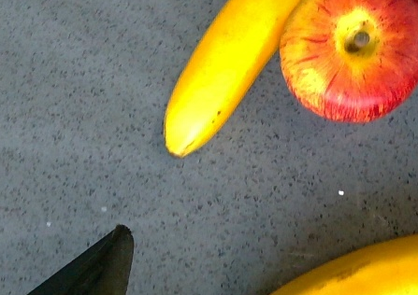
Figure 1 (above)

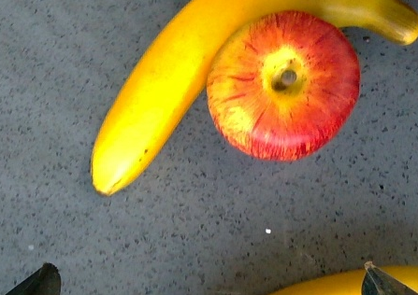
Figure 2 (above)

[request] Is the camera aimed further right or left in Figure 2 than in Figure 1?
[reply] right
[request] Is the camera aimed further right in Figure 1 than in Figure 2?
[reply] no
